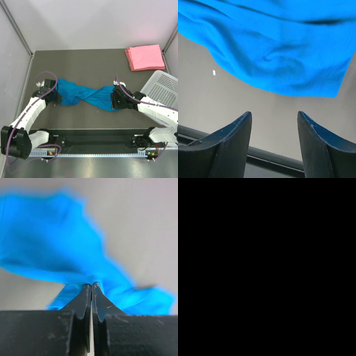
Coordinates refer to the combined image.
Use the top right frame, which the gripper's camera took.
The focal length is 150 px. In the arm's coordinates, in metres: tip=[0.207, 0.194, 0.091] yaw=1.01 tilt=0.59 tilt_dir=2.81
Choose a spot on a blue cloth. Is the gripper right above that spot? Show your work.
Blue cloth: at (281, 49)
Spot straight below the gripper: (281, 95)
Offset right in the picture: about 0.000 m
Offset up in the picture: about 0.060 m
Picture right, in the arm's axes = (cos(yaw), sin(yaw)) = (cos(1.01), sin(1.01)) = (0.532, 0.847)
Picture up, in the arm's axes = (-sin(yaw), cos(yaw)) = (-0.847, 0.532)
Move = offset right * picture right + offset up * picture up = 0.000 * (0.532, 0.847) + 0.060 * (-0.847, 0.532) = (-0.051, 0.032) m
New position = tip + move = (0.207, 0.194) + (-0.051, 0.032) = (0.156, 0.226) m
Length of the move = sqrt((-0.051)^2 + 0.032^2) = 0.060 m
Lined up (within 0.02 m)? 0.060 >= 0.02, so no
